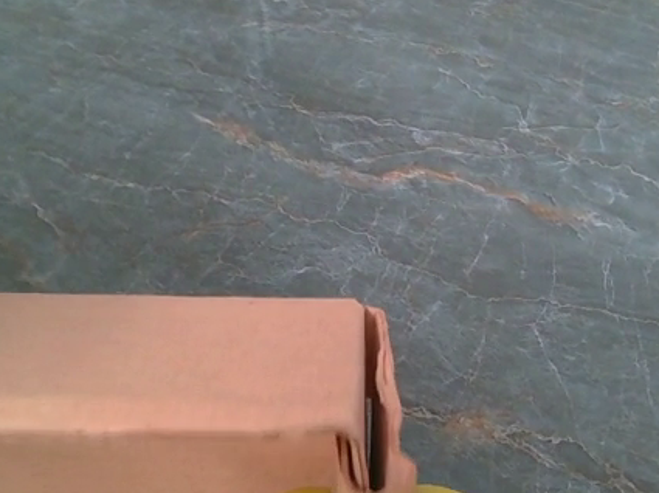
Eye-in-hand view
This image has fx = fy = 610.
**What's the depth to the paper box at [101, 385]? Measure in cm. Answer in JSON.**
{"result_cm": 8.7}

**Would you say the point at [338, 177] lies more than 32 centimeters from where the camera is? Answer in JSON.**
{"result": false}

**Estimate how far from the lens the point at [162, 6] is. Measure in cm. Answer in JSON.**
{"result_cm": 35.1}

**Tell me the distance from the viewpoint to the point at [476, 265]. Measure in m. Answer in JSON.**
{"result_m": 0.217}

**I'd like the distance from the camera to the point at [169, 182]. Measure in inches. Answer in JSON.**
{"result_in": 9.9}

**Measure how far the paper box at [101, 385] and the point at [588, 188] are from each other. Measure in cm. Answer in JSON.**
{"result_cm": 21.4}

